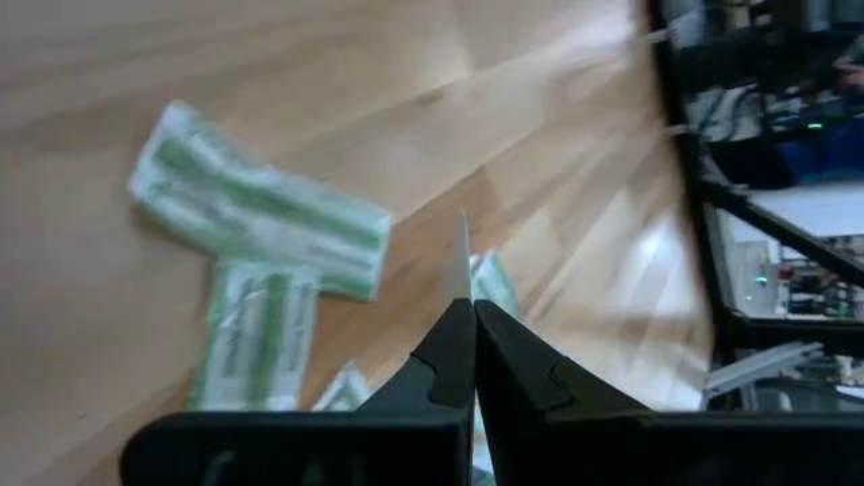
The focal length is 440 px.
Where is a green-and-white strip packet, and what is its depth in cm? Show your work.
Location: (250, 211)
Opposite edges: (143, 149), (380, 275)
Apparent size = sqrt((380 - 143)**2 + (275 - 149)**2) = 268 px
True size ~ 8.6 cm
Depth = focal length * true size / apparent size = 440 * 8.6 / 268 = 14.1 cm
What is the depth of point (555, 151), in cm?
29.0
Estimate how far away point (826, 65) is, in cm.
41.6
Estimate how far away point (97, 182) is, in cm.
10.5
